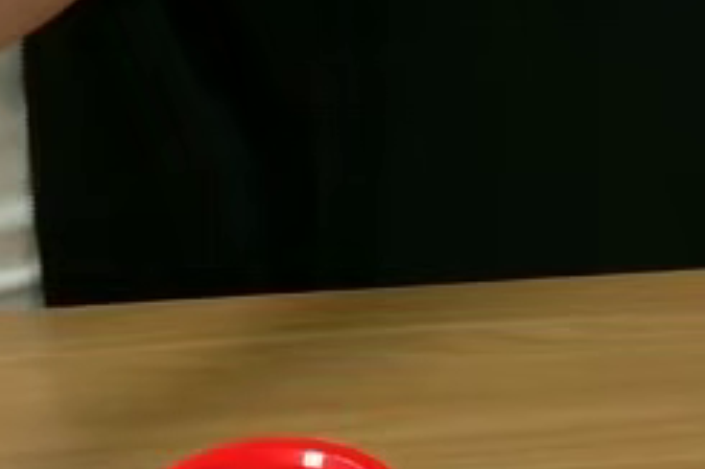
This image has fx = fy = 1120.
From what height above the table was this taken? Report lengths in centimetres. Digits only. 25.2
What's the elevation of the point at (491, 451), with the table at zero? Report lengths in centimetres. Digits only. 0.0
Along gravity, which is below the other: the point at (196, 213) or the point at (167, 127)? point at (196, 213)
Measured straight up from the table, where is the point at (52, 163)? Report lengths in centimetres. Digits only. 7.5
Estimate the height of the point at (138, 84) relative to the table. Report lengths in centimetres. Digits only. 11.5
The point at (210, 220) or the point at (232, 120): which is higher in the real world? point at (232, 120)
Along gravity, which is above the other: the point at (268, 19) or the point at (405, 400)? point at (268, 19)
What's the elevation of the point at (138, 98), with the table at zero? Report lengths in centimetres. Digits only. 10.7
